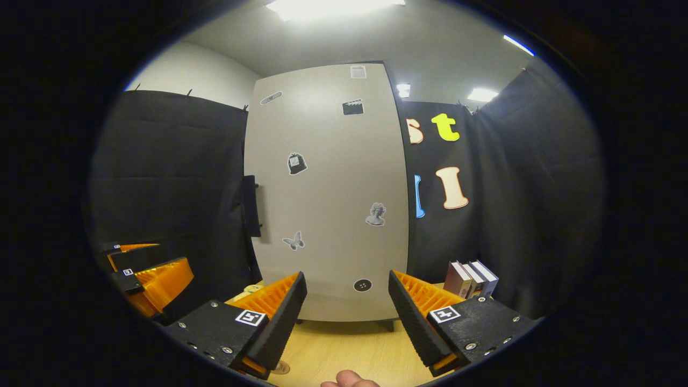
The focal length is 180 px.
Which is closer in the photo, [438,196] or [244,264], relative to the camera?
[244,264]

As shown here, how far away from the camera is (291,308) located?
0.311 ft

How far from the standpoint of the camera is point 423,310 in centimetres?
7.4

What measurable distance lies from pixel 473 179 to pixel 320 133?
109.7 cm

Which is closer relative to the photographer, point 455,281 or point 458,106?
point 455,281

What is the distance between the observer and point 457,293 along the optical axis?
370 mm

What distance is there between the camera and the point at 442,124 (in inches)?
41.59

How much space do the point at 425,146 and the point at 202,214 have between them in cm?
139.6

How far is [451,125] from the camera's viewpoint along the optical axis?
3.385 ft

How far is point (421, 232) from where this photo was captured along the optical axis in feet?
3.155

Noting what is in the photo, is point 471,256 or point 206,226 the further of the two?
point 471,256

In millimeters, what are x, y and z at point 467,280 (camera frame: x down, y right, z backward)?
(277, 359, -349)

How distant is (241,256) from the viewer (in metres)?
0.698

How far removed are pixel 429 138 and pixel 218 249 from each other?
1.495 metres

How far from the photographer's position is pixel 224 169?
711mm

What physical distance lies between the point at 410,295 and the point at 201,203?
0.868m

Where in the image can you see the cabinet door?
(328,188)

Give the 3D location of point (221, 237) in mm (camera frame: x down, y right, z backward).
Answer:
(218, -585, -643)
